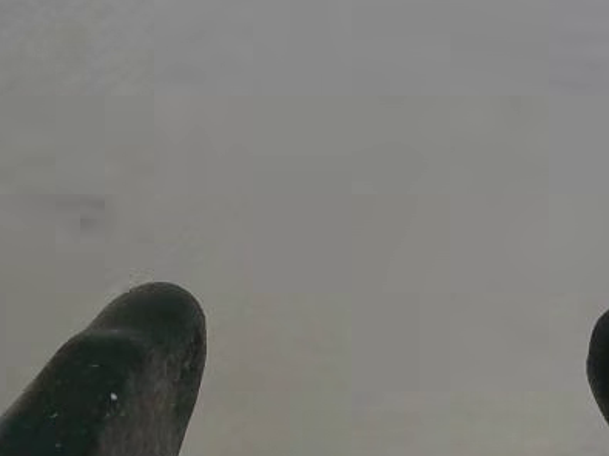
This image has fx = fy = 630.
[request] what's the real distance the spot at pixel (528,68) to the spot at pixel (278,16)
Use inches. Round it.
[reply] About 3 inches.
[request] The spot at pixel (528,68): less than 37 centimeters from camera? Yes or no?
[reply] Yes.
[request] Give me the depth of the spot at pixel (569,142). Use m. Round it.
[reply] About 0.19 meters.
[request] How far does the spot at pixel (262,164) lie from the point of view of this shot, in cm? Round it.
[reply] About 21 centimeters.
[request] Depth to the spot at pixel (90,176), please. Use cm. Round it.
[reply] About 22 centimeters.
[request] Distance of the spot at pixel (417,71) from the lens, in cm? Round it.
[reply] About 19 centimeters.
